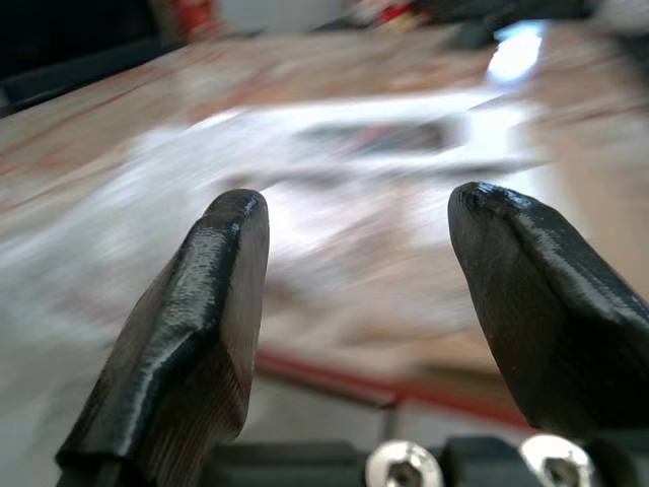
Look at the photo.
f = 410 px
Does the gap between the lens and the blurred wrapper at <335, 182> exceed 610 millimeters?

No.

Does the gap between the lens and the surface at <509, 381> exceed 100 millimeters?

No.

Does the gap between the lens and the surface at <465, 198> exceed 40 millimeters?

Yes.

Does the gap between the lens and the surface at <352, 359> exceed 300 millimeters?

No.

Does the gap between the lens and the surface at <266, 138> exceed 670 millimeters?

No.

